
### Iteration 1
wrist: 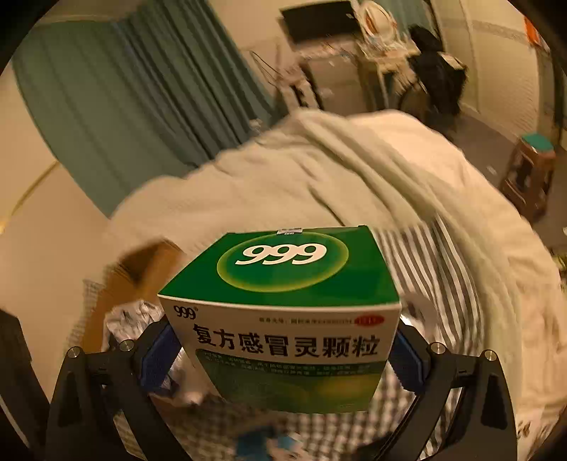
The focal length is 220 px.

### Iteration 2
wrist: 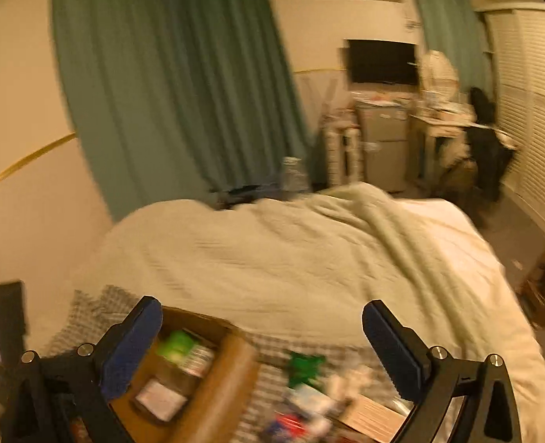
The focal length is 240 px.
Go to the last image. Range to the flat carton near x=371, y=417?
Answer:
252 millimeters
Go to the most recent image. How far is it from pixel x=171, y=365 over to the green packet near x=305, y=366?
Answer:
237 millimeters
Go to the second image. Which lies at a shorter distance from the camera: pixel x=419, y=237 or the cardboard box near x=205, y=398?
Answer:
the cardboard box near x=205, y=398
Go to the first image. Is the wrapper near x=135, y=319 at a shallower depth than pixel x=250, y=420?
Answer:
yes
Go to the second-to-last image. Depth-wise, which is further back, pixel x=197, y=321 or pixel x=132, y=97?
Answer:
pixel x=132, y=97
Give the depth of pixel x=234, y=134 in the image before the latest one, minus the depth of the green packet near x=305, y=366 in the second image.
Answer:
1840 millimeters
